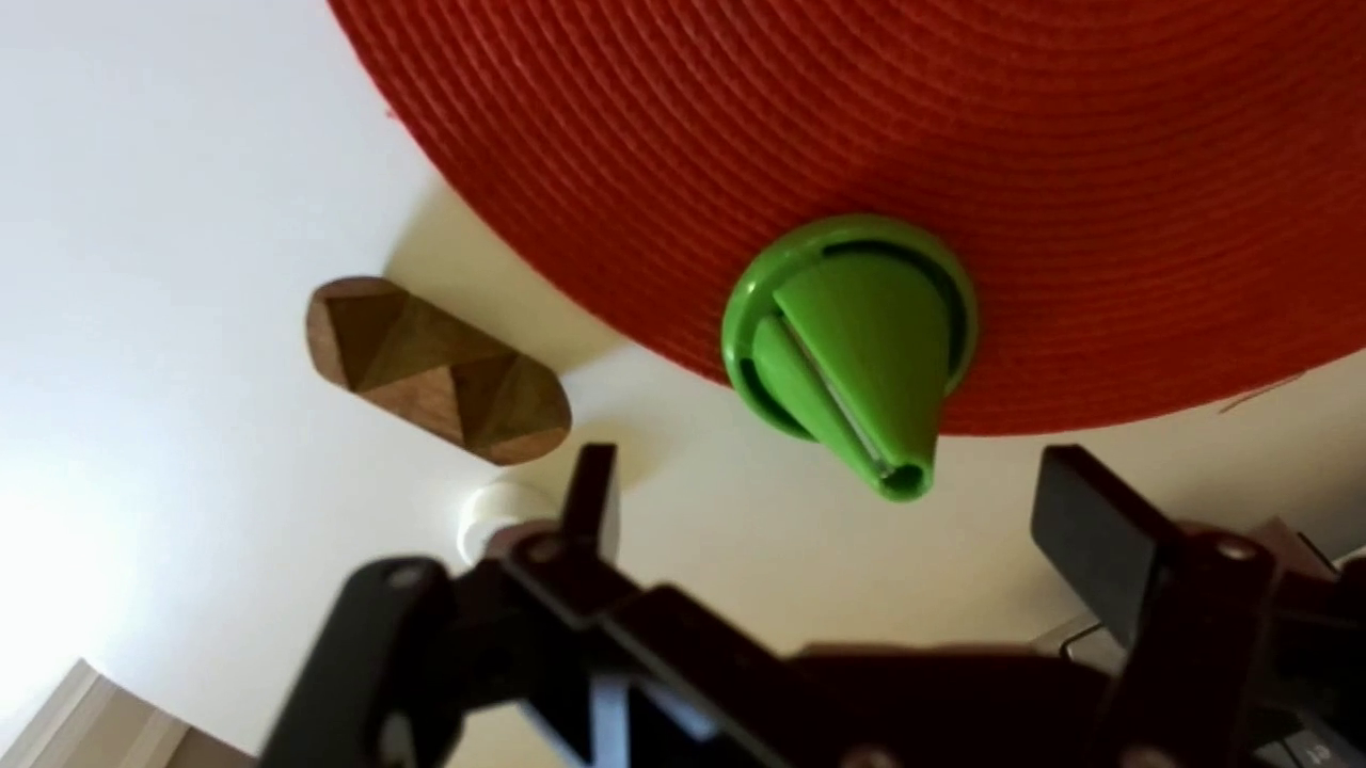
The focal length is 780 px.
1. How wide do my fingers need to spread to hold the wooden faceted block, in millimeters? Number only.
32
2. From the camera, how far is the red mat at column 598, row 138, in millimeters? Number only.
198
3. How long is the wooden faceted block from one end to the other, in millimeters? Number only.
74
